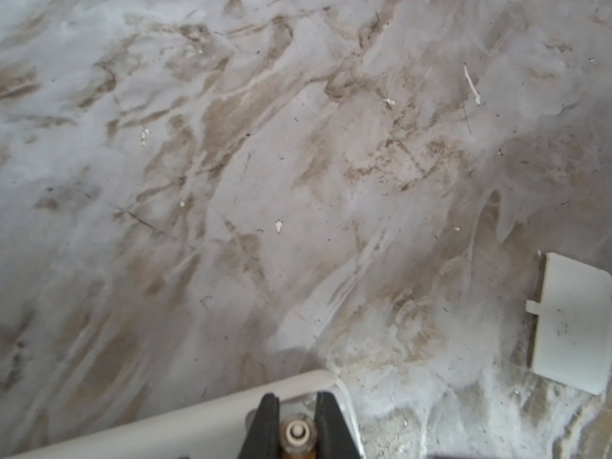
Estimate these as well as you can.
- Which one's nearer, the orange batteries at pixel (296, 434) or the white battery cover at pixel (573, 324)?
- The orange batteries
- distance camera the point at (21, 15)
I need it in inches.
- 4.7 inches
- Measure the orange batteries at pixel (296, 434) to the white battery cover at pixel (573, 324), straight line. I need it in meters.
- 0.129 meters
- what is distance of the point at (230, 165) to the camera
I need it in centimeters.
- 12.7 centimeters
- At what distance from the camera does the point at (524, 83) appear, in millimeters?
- 163 millimeters
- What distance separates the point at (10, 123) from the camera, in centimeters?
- 11.3 centimeters
